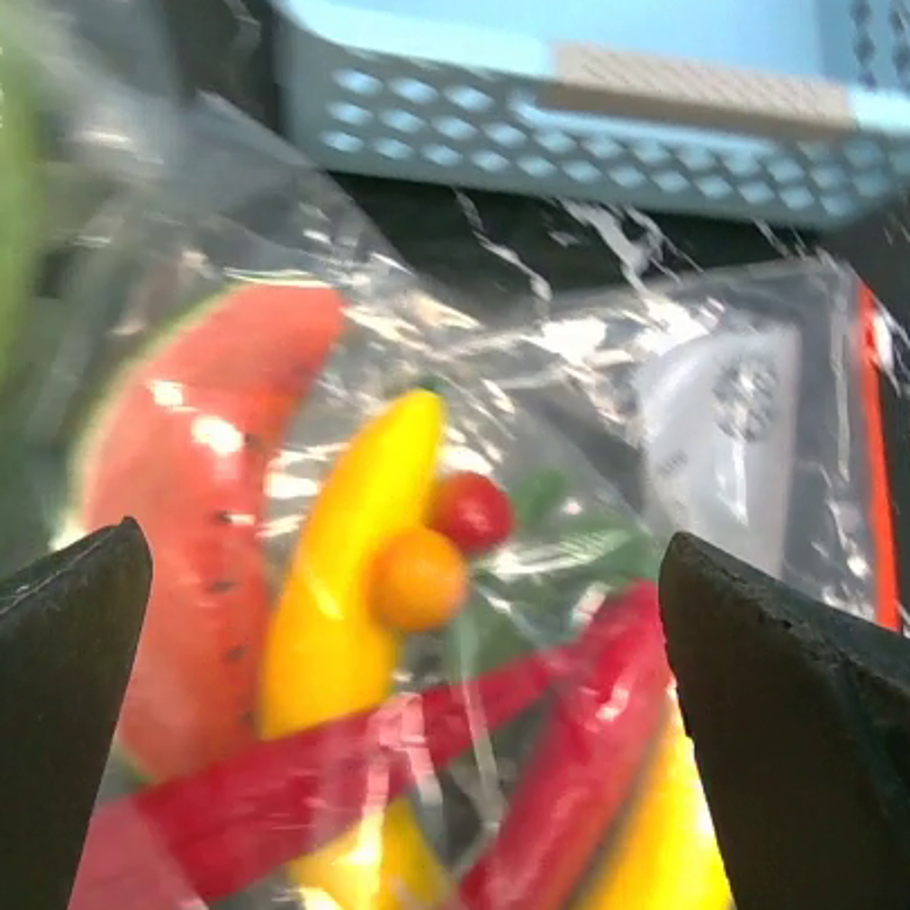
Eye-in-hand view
(1) To line up the gripper with the watermelon slice at x=189, y=504, which way, right or left, should the gripper be moved in the camera's view?
Solution: Left.
(2) To put the yellow banana at x=347, y=571 on the opposite side of the watermelon slice at x=189, y=504 in the camera's view, should it be moved right or left?
Solution: Left.
